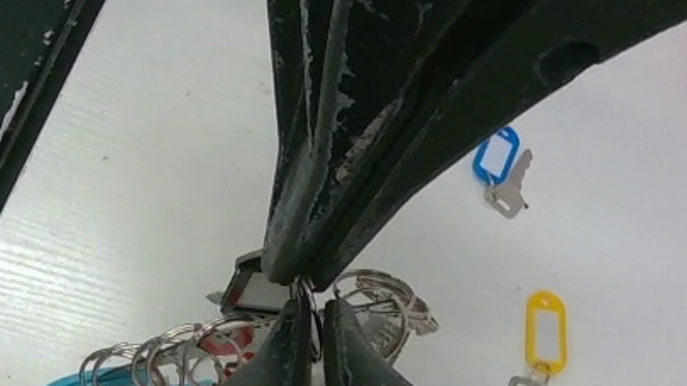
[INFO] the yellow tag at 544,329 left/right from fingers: right: 0.123 m
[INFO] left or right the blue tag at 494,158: right
